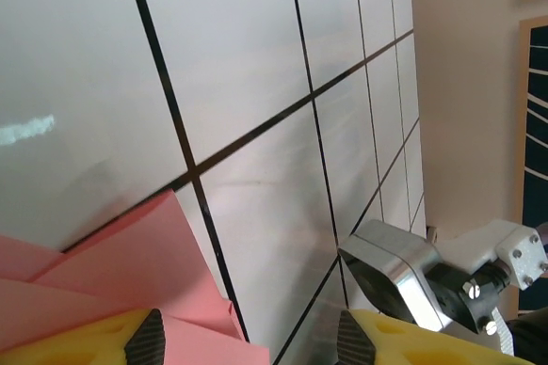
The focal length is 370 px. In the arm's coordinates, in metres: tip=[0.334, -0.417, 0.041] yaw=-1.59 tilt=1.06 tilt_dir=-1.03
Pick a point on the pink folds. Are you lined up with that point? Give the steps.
Pink folds: pixel (134, 273)
Where the gripper would land if lowered straight down: (168, 307)
Offset right in the image ≈ -0.013 m
Offset up in the image ≈ 0.013 m
Image right, in the arm's axes = (cos(yaw), sin(yaw)) = (cos(-1.59), sin(-1.59)) = (-0.019, -1.000)
Image up, in the arm's axes = (-sin(yaw), cos(yaw)) = (1.000, -0.019)
Move = offset right × image right + offset up × image up = -0.013 × (-0.019, -1.000) + 0.013 × (1.000, -0.019) = (0.013, 0.013) m
New position = tip + move = (0.334, -0.417) + (0.013, 0.013) = (0.347, -0.404) m
Length of the move = √(0.013² + 0.013²) = 0.018 m
Lined up (within 0.02 m)? 0.018 < 0.02, so yes
